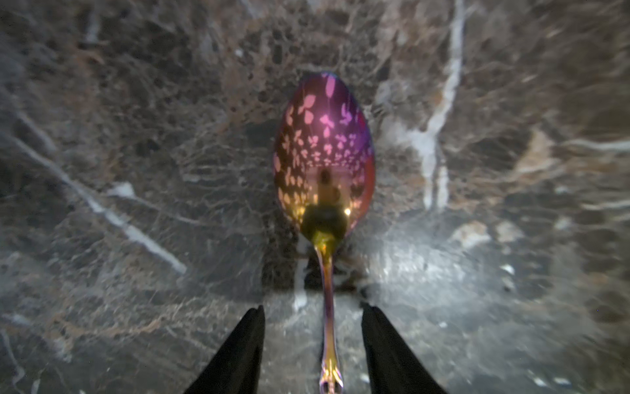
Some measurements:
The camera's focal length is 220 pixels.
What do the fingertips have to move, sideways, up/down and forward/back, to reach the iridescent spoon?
Right 5 mm / up 67 mm / forward 8 mm.
